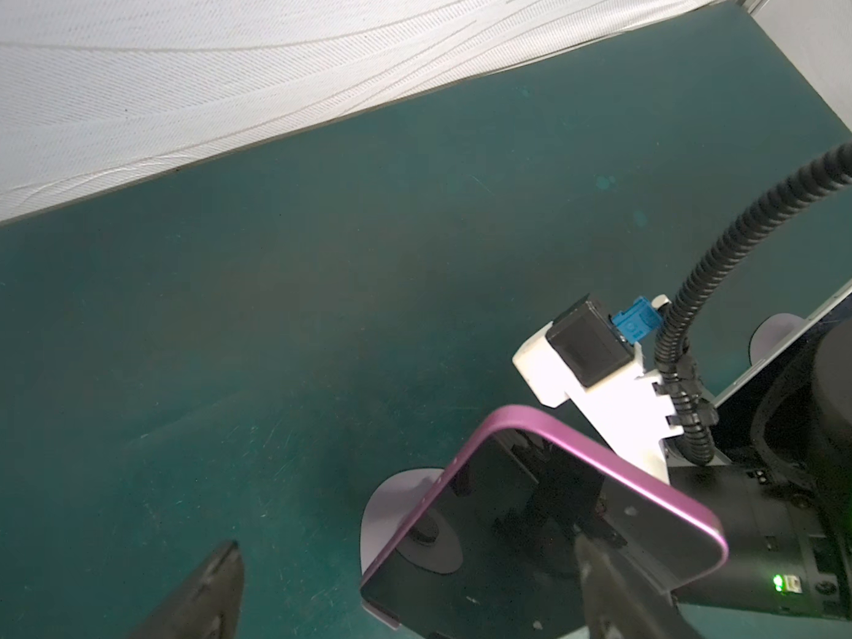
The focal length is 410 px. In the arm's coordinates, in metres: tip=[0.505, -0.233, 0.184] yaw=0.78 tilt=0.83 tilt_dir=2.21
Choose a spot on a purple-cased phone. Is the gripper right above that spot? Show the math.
Purple-cased phone: at (488, 600)
Going straight down, the gripper lands at: (385, 539)
Offset right in the picture ~ 0.038 m
Offset up in the picture ~ -0.020 m
Picture right, in the arm's axes = (cos(yaw), sin(yaw)) = (cos(0.78), sin(0.78)) = (0.711, 0.703)
Picture up, in the arm's axes = (-sin(yaw), cos(yaw)) = (-0.703, 0.711)
Move = offset right * picture right + offset up * picture up = 0.038 * (0.711, 0.703) + (-0.020) * (-0.703, 0.711) = (0.041, 0.012) m
Target = tip + move = (0.505, -0.233) + (0.041, 0.012) = (0.546, -0.221) m
Length of the move = sqrt(0.041**2 + 0.012**2) = 0.043 m
Lined up (within 0.02 m)? 0.043 >= 0.02, so no
